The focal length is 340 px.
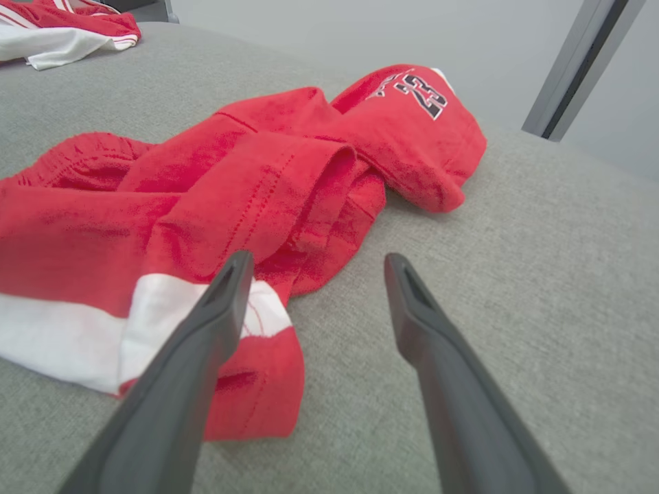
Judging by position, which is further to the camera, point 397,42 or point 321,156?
point 397,42

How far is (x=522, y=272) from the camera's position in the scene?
171 mm

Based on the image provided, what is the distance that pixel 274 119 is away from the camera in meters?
0.168

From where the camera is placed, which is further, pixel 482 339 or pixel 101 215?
pixel 482 339

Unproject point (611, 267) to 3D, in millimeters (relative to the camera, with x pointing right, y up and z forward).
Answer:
(152, -11, 180)

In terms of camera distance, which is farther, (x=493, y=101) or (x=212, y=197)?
(x=493, y=101)

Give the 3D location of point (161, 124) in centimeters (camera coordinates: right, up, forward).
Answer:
(-12.6, 9.2, 24.6)

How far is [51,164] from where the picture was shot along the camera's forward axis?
13.7cm

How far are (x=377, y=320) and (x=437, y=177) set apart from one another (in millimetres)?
79

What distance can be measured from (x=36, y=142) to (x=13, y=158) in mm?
19

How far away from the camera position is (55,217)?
0.116 metres

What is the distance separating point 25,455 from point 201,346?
0.340ft

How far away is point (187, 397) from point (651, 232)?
0.276m

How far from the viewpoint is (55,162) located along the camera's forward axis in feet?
0.452

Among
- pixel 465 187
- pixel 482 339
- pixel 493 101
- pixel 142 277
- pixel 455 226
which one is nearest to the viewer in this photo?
pixel 142 277

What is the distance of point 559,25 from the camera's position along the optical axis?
45.3 centimetres

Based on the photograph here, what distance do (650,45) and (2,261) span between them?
26.19 inches

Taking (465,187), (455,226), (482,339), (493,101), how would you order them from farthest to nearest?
(493,101)
(465,187)
(455,226)
(482,339)

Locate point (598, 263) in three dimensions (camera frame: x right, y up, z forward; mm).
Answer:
(146, -9, 181)

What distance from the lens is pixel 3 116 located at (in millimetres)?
251

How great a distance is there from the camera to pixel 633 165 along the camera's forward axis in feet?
1.614

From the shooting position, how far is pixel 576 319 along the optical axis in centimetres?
15.5

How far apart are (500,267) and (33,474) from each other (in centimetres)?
21.2
